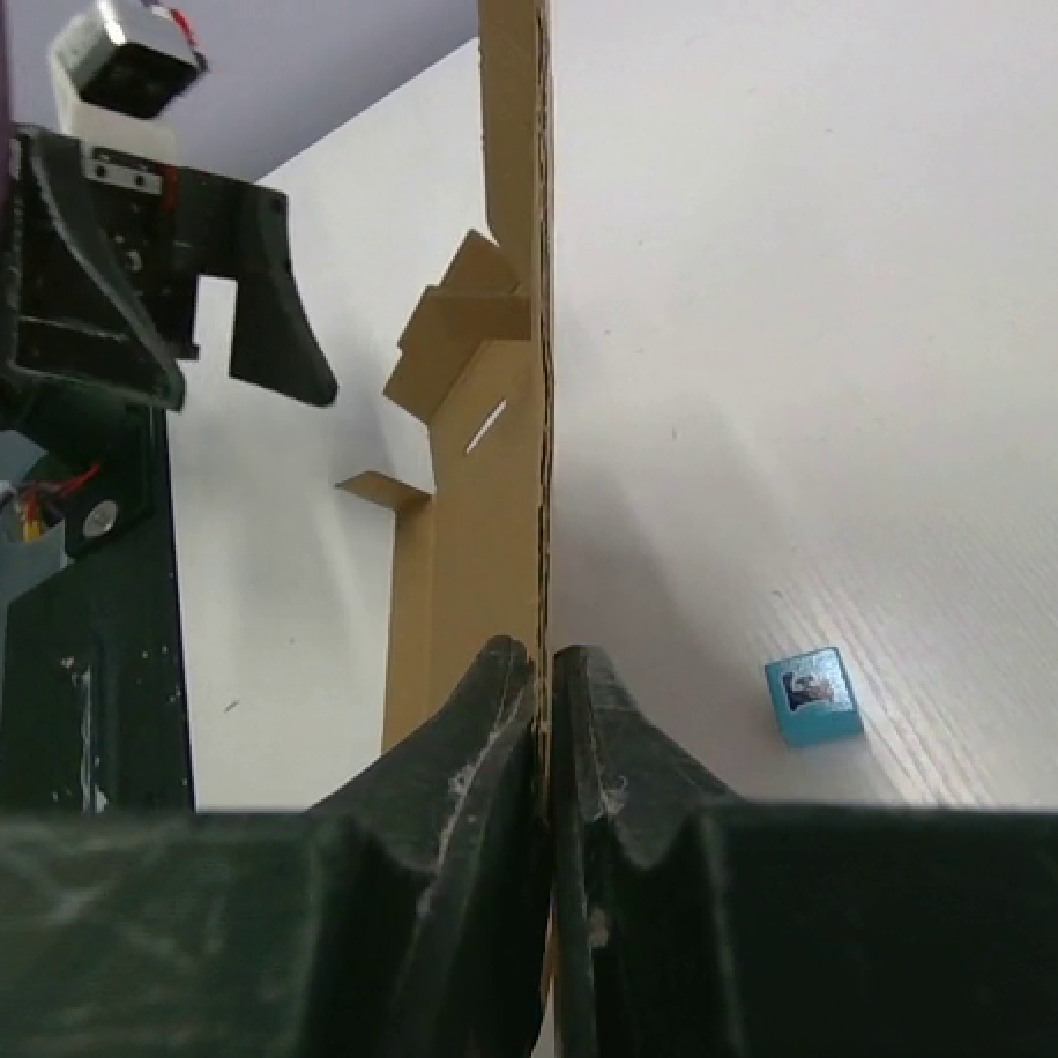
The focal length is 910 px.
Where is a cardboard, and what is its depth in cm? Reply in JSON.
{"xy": [472, 375], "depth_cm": 40.2}
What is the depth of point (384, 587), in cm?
47.8
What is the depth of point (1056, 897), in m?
0.032
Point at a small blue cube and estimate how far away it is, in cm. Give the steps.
Pixel: (811, 691)
Edge pixels: (801, 654), (824, 739)
Size in pixels = √((824 - 801)² + (739 - 654)²) = 88 px
True size ≈ 3.2 cm
Depth = focal length · true size / size in pixels = 910 · 3.2 / 88 = 33.1 cm
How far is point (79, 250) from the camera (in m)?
0.364
